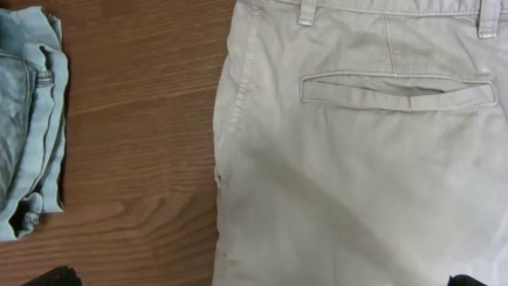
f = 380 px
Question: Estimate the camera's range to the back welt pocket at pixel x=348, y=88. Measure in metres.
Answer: 0.318 metres

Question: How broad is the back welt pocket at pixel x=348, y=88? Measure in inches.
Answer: 1.2 inches

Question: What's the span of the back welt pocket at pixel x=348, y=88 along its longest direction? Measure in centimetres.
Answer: 15.5 centimetres

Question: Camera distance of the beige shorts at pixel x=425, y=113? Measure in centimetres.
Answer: 30.7 centimetres

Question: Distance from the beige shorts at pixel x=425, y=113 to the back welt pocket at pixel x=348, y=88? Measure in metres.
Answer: 0.065 metres

